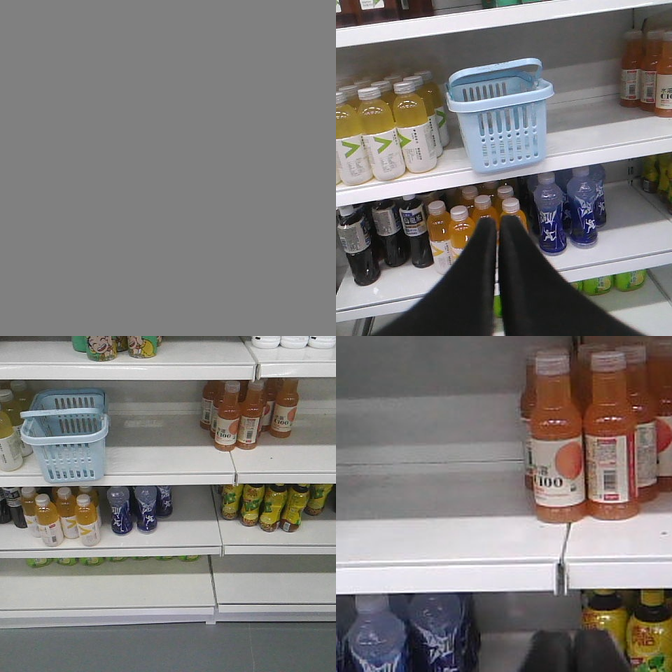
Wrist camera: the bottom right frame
Measured in 3D, the distance from pixel (427, 645) to pixel (629, 568) is 355 millimetres.
In this image, the depth of pixel (427, 645) is roughly 948 millimetres.
distance from pixel (653, 579) to pixel (390, 642) is roughly 356 millimetres
Looking at pixel (556, 405) and pixel (356, 513), the one further back is pixel (356, 513).
The distance between the lens and pixel (390, 642) is 883 millimetres.
Going straight from pixel (556, 405) to pixel (647, 353) covers 164 millimetres.
The range from the camera to pixel (647, 353) is 868 millimetres.
From where the picture was taken, pixel (653, 579) is about 712 millimetres away.
